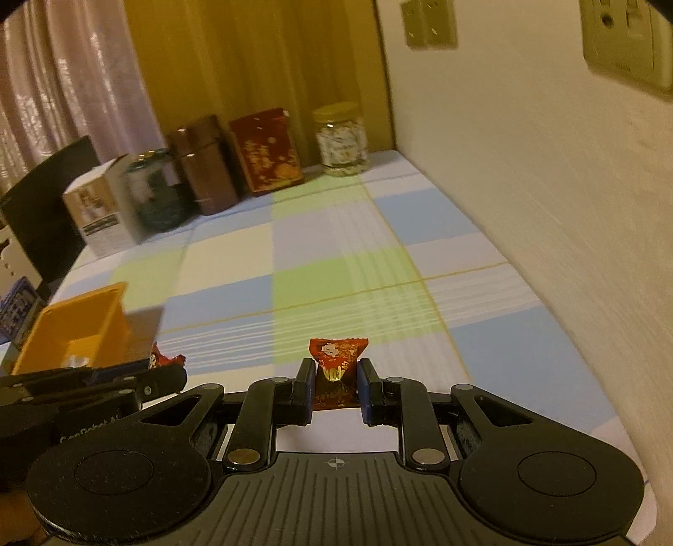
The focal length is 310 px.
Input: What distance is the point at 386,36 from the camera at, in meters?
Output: 0.477 m.
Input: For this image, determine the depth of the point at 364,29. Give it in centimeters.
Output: 48.4 cm.
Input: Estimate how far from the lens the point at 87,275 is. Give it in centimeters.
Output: 54.3 cm.
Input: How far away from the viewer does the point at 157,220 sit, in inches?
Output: 22.7 in.
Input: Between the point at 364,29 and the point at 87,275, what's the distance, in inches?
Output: 31.4 in.
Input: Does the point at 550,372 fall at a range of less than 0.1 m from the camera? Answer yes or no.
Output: No.
